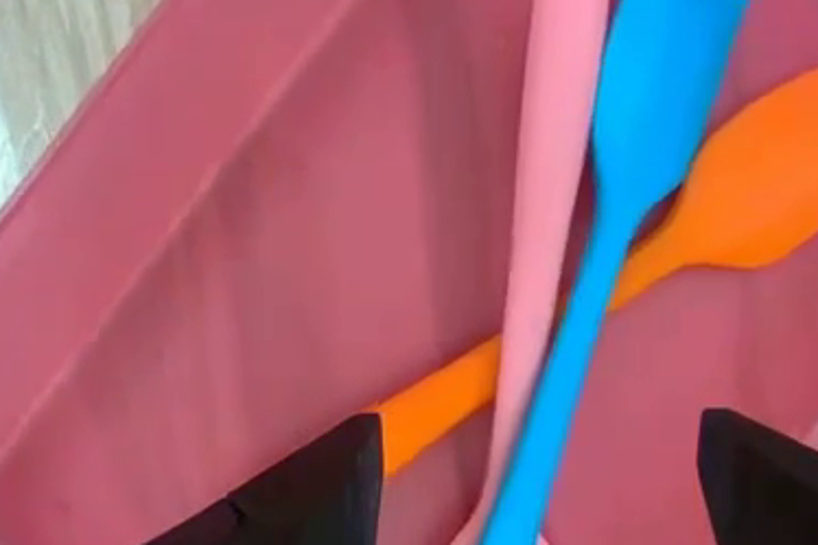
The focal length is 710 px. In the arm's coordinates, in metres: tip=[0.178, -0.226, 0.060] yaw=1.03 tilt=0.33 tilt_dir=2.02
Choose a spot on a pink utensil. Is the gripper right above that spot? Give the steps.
Pink utensil: at (536, 250)
Spot straight below the gripper: (477, 376)
Gap right in the picture ≈ 0.013 m
Gap up in the picture ≈ 0.031 m
Picture right, in the arm's axes = (cos(yaw), sin(yaw)) = (cos(1.03), sin(1.03)) = (0.515, 0.857)
Picture up, in the arm's axes = (-sin(yaw), cos(yaw)) = (-0.857, 0.515)
Move = gap right × picture right + gap up × picture up = 0.013 × (0.515, 0.857) + 0.031 × (-0.857, 0.515) = (-0.020, 0.027) m
Target = tip + move = (0.178, -0.226) + (-0.020, 0.027) = (0.158, -0.199) m
Length of the move = √((-0.020)² + 0.027²) = 0.034 m
Lined up (within 0.02 m)? 0.034 ≥ 0.02, so no
